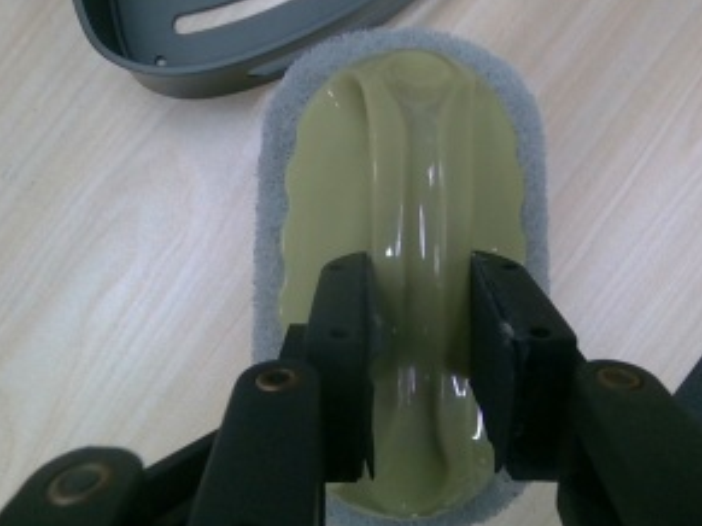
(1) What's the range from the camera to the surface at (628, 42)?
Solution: 9.0 inches
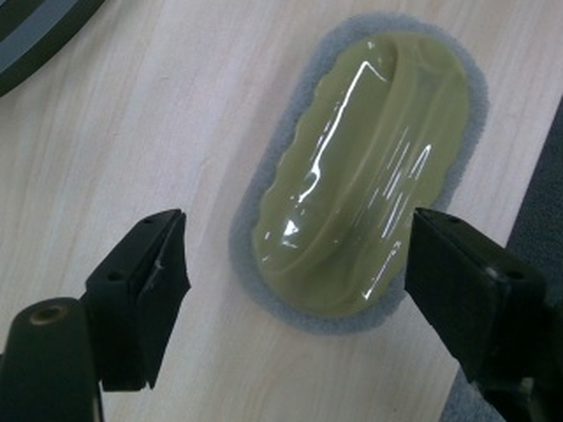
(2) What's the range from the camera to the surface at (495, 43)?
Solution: 7.2 inches
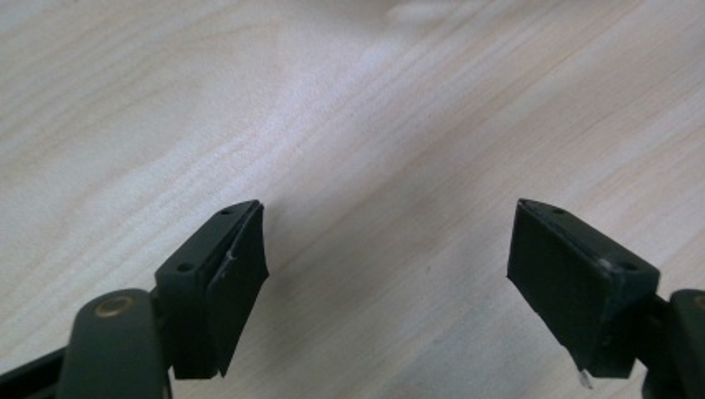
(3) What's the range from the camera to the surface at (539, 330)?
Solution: 4.9 inches
